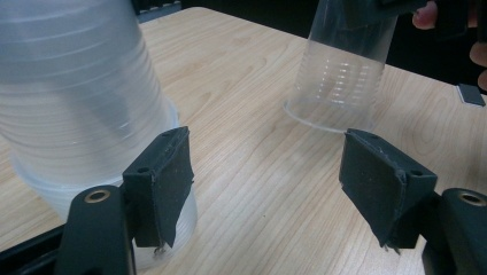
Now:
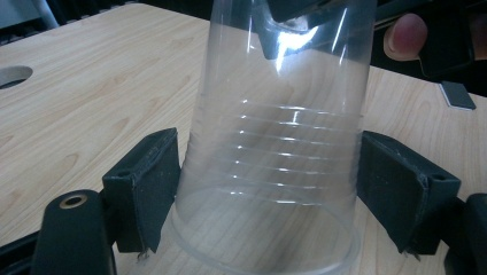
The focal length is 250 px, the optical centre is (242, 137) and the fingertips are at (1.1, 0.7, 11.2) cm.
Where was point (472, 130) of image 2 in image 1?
[480, 120]
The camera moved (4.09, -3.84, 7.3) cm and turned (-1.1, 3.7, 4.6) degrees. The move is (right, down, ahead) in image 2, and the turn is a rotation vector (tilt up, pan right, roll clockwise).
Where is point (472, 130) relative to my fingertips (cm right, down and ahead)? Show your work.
In image 1: (480, 120)
Lens distortion: small
With the camera's turn undone = (480, 120) rotated by (1.1, -3.7, -4.6) degrees = (449, 99)
Parallax in y = 99 - 130 = -31 px
Pixels from centre = 99 - 137 = -38 px
Depth = (focal length * move down - pixels from centre * move ahead) / parallax = (250 * (-3.84) - (-38) * 7.3) / (-31) = (-960 - (-277.4)) / (-31) = -682.6 / (-31) = 22.0 cm
Right of the camera ~ 20.5 cm
Down from the camera ~ -0.6 cm
Offset = (right, down, depth) - fingertips = (20.5, -0.6, 22.0) - (1.1, 0.7, 11.2) = (19.4, -1.3, 10.8) cm
Between the fingers? no
